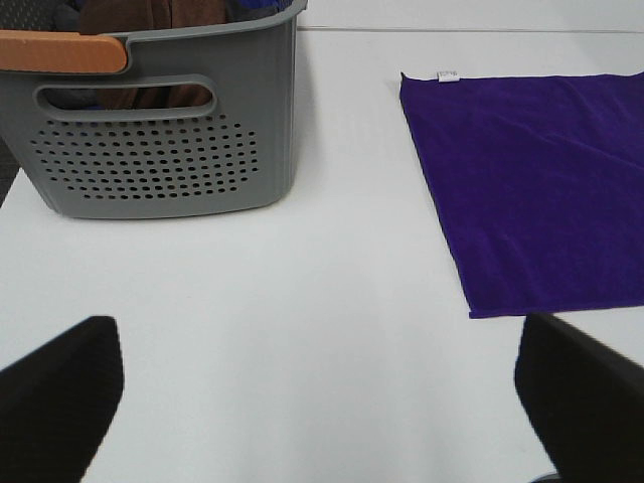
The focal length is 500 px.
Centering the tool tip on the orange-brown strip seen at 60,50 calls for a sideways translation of 155 millimeters to the left.
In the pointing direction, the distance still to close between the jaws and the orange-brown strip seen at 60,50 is 223 millimeters.
